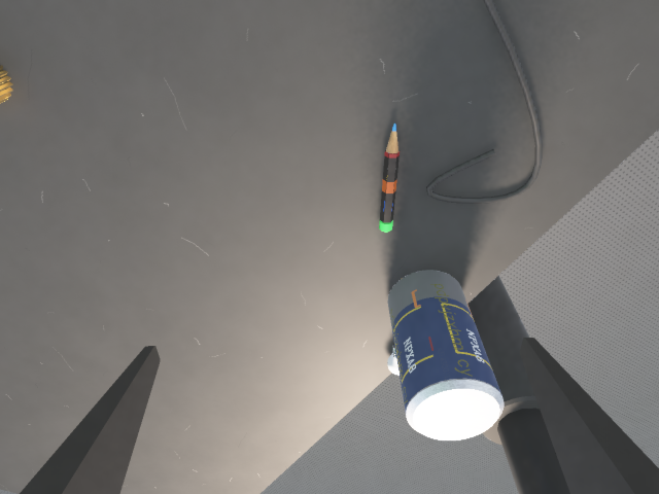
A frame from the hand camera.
From the fingertips, the distance to the pencil comes to 21.5 cm.
Lining my fingers up with the can takes a sideways move of 7.4 cm to the right.
From the end effector fingertips to the spot at pixel (212, 18) it is 23.3 cm.
Measured left/right from the fingertips, the spot at pixel (223, 35) sits 6.8 cm to the left.
The distance from the camera to the can is 30.3 cm.
The TCP must translate sideways to align with the spot at pixel (563, 125), by 16.1 cm to the right.
The approach depth from the fingertips to the spot at pixel (563, 125) is about 21.5 cm.
